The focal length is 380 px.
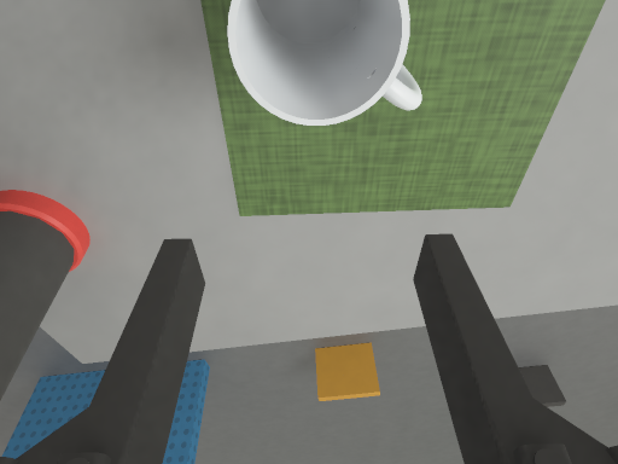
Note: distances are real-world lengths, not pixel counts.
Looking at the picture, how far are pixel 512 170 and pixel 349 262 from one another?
173mm

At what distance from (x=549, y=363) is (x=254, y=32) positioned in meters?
2.462

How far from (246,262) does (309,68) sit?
0.746ft

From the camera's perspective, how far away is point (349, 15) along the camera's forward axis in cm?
23.4

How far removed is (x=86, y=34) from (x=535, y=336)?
7.109ft

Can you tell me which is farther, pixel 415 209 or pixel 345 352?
pixel 345 352

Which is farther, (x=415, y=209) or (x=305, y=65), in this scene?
(x=415, y=209)

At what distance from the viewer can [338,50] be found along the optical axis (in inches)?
8.74

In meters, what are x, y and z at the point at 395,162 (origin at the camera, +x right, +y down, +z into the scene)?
(0.071, -0.057, 0.314)

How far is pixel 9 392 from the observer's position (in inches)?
81.37

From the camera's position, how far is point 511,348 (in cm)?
195.5

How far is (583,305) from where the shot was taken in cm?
47.1

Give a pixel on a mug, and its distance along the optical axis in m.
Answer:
[322, 56], 0.225 m

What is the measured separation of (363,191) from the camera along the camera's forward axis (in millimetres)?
334

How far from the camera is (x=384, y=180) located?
32.6 cm

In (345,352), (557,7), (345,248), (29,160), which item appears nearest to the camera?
(557,7)

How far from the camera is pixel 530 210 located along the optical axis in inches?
14.12

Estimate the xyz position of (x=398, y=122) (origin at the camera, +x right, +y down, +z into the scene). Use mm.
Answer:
(68, -83, 289)
